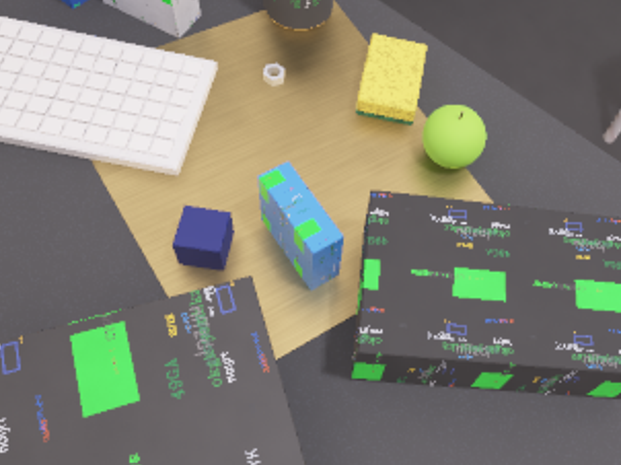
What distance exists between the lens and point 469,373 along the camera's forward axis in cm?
52.4

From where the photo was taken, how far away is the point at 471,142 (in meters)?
0.619

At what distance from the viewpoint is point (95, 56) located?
697mm

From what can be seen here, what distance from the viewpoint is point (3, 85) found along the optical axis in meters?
0.675

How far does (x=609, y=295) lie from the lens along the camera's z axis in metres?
0.522

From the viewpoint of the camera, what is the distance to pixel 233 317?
0.534 meters

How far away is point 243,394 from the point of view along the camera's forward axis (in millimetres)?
507

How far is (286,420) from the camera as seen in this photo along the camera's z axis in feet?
1.635

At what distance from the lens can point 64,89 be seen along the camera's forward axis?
67.4cm
